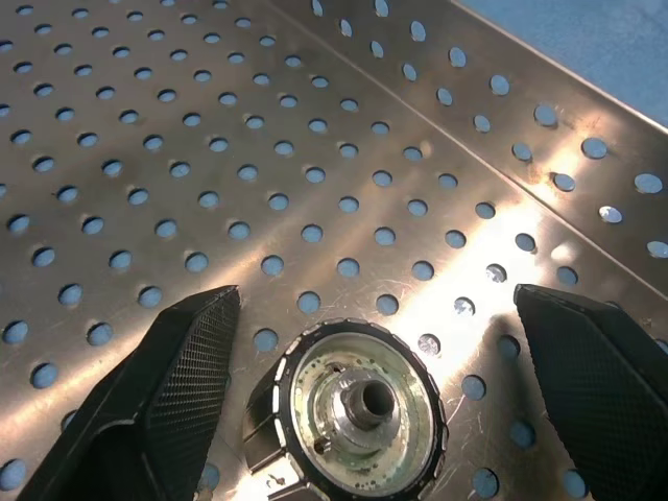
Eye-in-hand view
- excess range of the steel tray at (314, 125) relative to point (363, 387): 61 millimetres
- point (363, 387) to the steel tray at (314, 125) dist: 93 millimetres
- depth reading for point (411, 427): 83 millimetres
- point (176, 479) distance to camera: 67 millimetres
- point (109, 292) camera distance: 109 millimetres
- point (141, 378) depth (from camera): 62 millimetres
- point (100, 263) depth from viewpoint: 112 millimetres
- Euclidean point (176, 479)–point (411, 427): 45 millimetres
